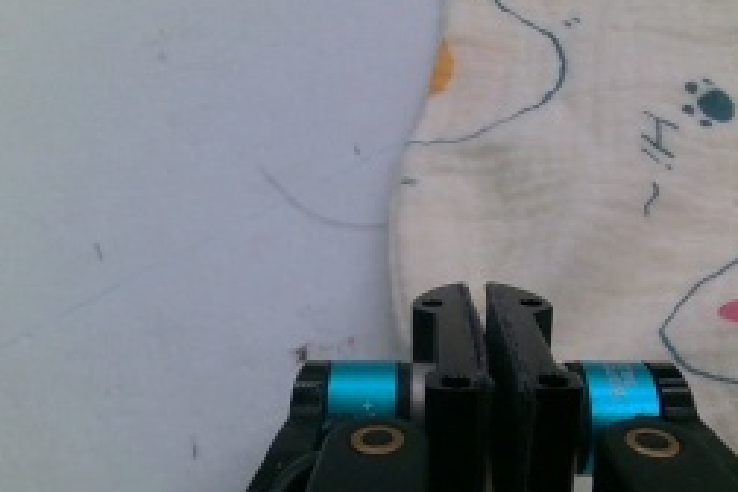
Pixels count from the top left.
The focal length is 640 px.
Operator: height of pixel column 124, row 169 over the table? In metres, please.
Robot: 0.000
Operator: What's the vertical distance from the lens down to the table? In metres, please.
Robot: 0.115
